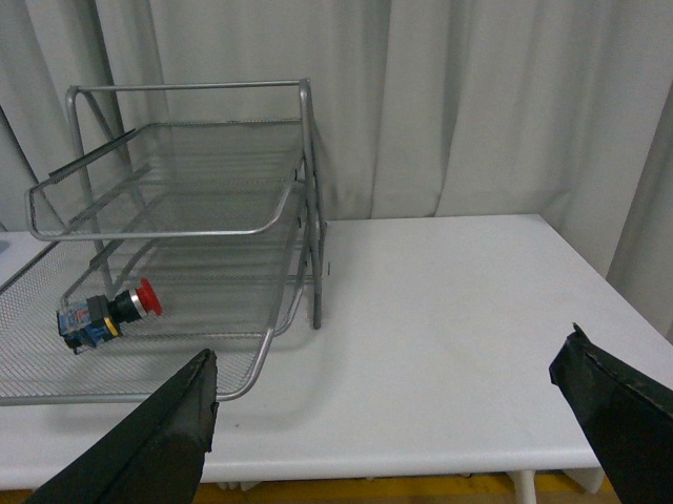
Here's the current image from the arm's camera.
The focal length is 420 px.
Can you tell how far the surface at column 24, row 29 is from the camera (mm)?
Answer: 573
I want the one farther from the camera, the surface at column 433, row 260 or the surface at column 144, row 474.
Answer: surface at column 433, row 260
The surface at column 141, row 265 — depth (mm)?
Answer: 638
From where the camera is, is the surface at column 118, row 278 the more distant one compared to the surface at column 405, row 169? (yes/no)
Answer: no
